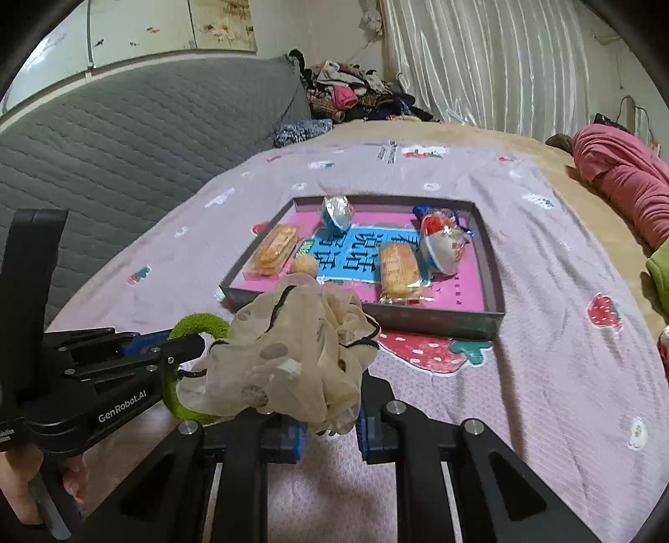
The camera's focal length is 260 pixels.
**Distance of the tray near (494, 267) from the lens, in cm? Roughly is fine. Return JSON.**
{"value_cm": 24}

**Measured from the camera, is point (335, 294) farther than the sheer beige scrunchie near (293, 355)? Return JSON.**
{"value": true}

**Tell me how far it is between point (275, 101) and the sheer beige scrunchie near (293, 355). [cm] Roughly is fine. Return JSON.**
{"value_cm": 146}

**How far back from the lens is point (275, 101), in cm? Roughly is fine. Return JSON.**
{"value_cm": 107}

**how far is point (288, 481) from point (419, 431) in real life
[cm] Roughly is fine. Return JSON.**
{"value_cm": 13}

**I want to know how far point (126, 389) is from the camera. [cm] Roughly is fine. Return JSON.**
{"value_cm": 8}

